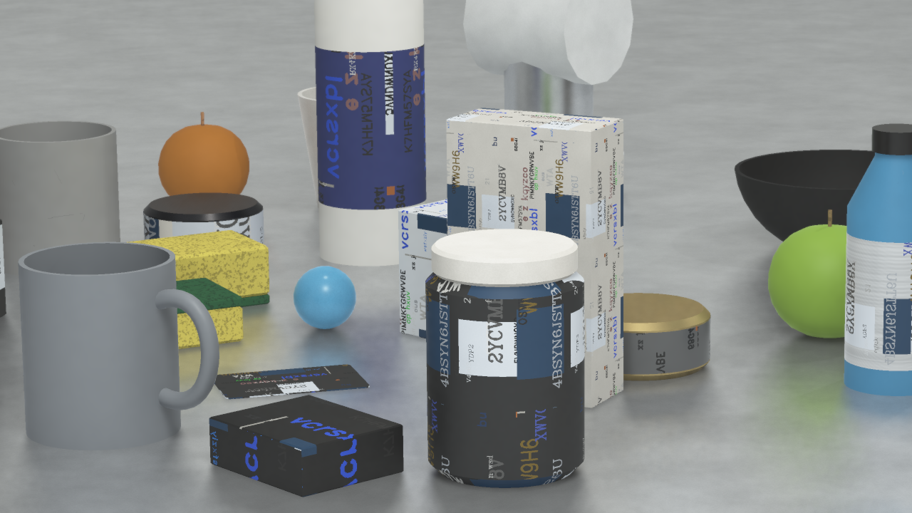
Q1. Is the mug seen at [107, 345] in front of the ball seen at [324, 297], as seen from the camera?
A. No
B. Yes
A1. B

Q2. Is the spot at pixel [778, 150] in front of the box seen at [306, 444], as seen from the camera?
A. Yes
B. No
A2. B

Q3. Is the spot at pixel [899, 492] in front of the card seen at [289, 381], as seen from the camera?
A. No
B. Yes
A3. B

Q4. I need to know which is nearer the camera, the spot at pixel [830, 75] or the spot at pixel [440, 234].
A. the spot at pixel [440, 234]
B. the spot at pixel [830, 75]
A4. A

Q5. Any idea how far the ball seen at [324, 297] is from the box seen at [306, 444]?
A. 0.1 m
B. 0.3 m
C. 0.2 m
A5. B

Q6. how far away is the spot at pixel [218, 316] from the camera in this shot
A. 2.6 m
B. 1.8 m
C. 1.3 m
A6. B

